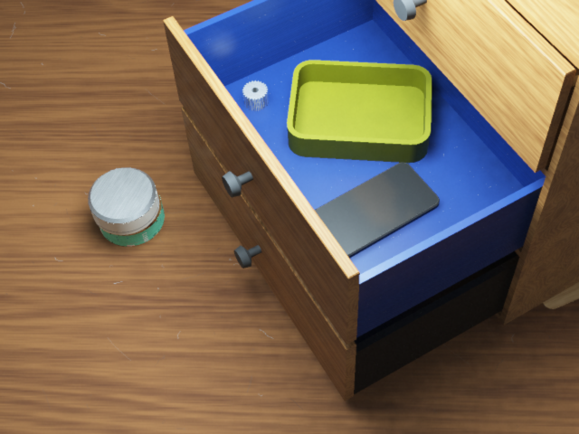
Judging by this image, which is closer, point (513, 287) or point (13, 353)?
point (513, 287)

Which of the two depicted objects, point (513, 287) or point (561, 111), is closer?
point (561, 111)

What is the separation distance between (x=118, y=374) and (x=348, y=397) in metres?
0.272

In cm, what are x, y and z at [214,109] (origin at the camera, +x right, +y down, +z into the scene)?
(-7.9, -11.3, 98.2)

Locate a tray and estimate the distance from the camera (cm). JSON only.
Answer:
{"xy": [360, 111], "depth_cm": 109.4}

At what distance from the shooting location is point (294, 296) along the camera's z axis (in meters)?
1.040

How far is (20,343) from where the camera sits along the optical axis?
111.9 centimetres

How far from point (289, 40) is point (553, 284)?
0.429 m

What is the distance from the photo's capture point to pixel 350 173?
104.8cm

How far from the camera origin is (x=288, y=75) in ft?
3.721

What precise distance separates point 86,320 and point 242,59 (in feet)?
1.211

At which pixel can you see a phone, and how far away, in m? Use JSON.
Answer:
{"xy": [377, 208], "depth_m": 1.010}

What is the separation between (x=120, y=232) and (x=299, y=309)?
0.844 ft

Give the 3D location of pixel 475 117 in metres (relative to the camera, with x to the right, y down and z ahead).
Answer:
(0.212, -0.113, 1.057)

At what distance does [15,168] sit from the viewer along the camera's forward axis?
4.158ft

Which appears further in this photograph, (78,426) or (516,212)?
(78,426)

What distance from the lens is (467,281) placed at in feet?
3.709

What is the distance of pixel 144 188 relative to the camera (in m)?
1.154

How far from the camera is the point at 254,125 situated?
1092 millimetres
